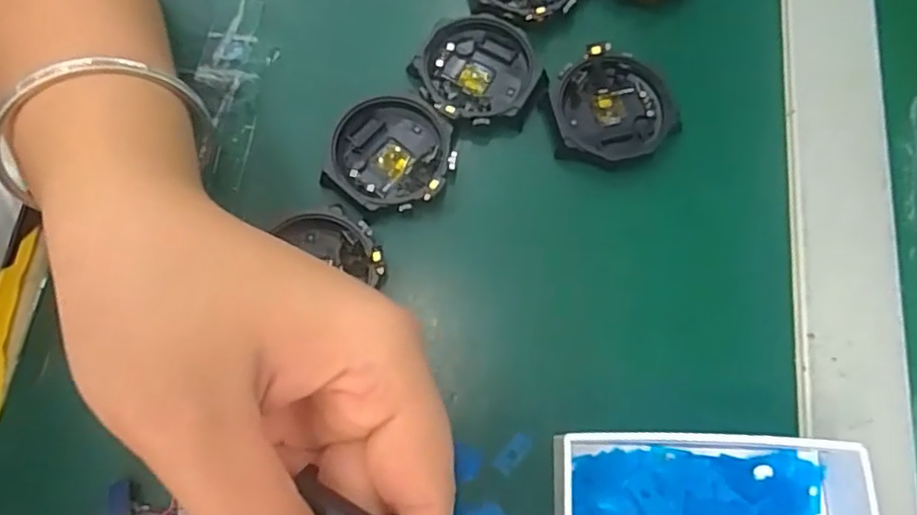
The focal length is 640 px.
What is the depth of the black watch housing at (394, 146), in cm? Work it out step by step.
Endpoints: (328, 153), (450, 153)
Real size ≈ 4.9 cm
Apparent size = 450 - 328 = 122 px
Depth = focal length · real size / apparent size = 640 · 4.9 / 122 = 25.7 cm
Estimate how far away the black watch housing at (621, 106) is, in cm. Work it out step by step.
Endpoints: (549, 113), (678, 113)
Real size ≈ 5.4 cm
Apparent size = 678 - 549 = 129 px
Depth = focal length · real size / apparent size = 640 · 5.4 / 129 = 26.8 cm
